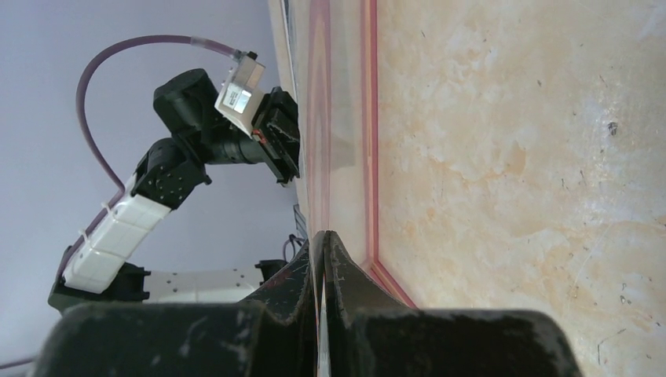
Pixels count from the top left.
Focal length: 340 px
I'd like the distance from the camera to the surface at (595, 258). Somewhere near 7in.
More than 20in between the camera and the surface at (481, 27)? no
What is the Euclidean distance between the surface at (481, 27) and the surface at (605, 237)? My estimate is 5in.
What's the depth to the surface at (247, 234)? 37in from the camera.
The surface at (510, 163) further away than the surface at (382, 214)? no
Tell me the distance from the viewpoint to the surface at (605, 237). That's 7in.
